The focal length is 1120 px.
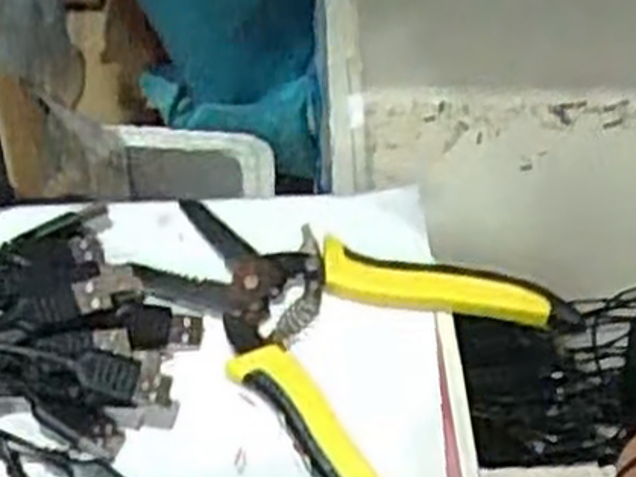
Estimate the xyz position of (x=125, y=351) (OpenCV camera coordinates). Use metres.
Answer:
(-0.069, 0.041, 0.402)

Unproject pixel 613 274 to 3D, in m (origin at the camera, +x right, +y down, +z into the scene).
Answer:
(0.239, 0.029, 0.904)

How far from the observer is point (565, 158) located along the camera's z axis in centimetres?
92.7

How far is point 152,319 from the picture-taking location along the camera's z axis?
1.351ft

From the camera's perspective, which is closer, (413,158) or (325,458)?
(325,458)

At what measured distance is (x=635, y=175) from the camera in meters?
0.95

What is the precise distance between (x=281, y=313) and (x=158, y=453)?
0.07 metres

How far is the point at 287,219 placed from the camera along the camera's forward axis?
0.45 m

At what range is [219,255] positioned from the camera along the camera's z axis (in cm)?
44.3

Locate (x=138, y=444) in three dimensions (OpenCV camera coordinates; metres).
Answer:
(-0.066, 0.076, 0.407)

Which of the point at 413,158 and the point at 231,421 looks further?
the point at 413,158

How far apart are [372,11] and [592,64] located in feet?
0.66

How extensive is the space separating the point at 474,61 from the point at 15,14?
37.5 cm

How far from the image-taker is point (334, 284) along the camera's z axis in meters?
0.43

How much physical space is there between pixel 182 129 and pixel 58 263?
441 mm

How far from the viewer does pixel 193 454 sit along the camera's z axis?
40.5 cm

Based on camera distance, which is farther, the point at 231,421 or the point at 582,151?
the point at 582,151

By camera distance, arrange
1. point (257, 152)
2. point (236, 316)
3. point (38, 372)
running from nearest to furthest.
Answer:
point (38, 372) < point (236, 316) < point (257, 152)

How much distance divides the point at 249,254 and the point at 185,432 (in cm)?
7.6

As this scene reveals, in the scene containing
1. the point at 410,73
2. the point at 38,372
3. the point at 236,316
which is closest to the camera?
the point at 38,372

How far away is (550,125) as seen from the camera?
3.129 feet

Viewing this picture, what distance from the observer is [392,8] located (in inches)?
34.16

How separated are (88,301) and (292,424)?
0.09m
